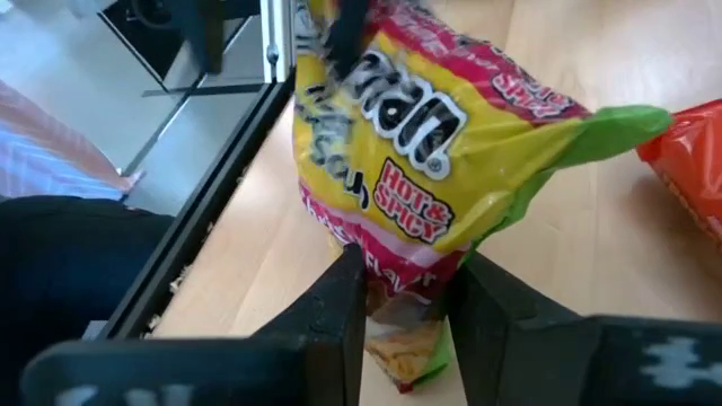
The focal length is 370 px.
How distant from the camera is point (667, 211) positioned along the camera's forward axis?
0.438 ft

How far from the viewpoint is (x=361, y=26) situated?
0.09m

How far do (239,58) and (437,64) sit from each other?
85.82 inches

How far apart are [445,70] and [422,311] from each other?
0.186 ft

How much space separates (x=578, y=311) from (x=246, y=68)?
204.1 centimetres

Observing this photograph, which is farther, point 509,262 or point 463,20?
point 463,20

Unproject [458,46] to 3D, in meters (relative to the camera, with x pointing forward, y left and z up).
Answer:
(0.081, -0.022, 0.035)

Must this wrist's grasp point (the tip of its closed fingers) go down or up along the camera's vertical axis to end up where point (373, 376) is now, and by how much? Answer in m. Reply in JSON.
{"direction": "down", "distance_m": 0.045}

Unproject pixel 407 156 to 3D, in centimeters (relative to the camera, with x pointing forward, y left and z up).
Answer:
(7.6, -1.0, 1.0)

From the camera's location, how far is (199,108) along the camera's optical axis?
183.9cm

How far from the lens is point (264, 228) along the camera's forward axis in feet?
0.65

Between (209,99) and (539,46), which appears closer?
(539,46)

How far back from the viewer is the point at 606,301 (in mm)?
124

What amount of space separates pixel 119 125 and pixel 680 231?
2315 mm

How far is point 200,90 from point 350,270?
7.041 ft

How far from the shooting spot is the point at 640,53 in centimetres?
17.7

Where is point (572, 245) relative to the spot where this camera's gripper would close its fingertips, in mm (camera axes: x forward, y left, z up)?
(29, -70, 3)

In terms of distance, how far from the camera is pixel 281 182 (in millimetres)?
212

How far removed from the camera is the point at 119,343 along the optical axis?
0.04m

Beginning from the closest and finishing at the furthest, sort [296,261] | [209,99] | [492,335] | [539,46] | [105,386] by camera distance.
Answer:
[105,386]
[492,335]
[296,261]
[539,46]
[209,99]

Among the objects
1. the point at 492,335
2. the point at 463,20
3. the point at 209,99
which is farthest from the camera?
the point at 209,99

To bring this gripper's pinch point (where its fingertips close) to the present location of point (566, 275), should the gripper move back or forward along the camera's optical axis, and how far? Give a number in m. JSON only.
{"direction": "forward", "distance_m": 0.024}

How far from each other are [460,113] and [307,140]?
0.166ft

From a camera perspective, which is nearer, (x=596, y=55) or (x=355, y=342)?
(x=355, y=342)

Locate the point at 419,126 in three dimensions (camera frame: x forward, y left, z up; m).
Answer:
(0.075, -0.012, 0.015)

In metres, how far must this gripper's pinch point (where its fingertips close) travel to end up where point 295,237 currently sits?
0.09

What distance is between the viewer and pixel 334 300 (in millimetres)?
71
